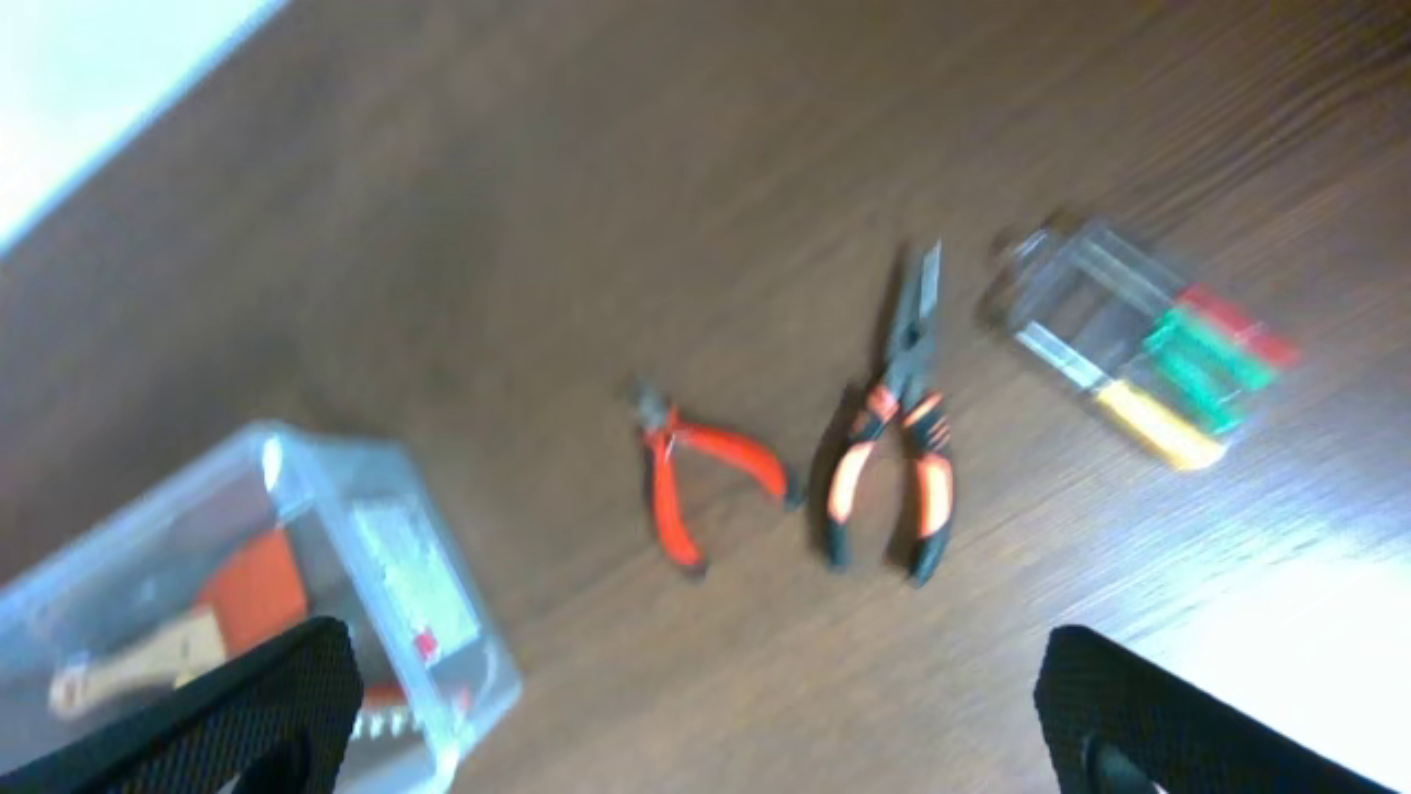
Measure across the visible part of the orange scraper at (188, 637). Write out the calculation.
True size: about 17.1 cm
Edge pixels: (68, 718), (294, 567)
Size in the image = sqrt((294 - 68)^2 + (718 - 567)^2) = 272 px
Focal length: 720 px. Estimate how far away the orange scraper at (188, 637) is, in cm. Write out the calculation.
Distance = focal length * true size / size in the image = 720 * 17.1 / 272 = 45.3 cm
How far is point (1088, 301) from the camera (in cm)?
34.9
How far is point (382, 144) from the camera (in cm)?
43.2
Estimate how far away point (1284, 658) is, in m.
0.328
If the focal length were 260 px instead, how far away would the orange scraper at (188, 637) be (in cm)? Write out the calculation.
Distance = focal length * true size / size in the image = 260 * 17.1 / 272 = 16.3 cm
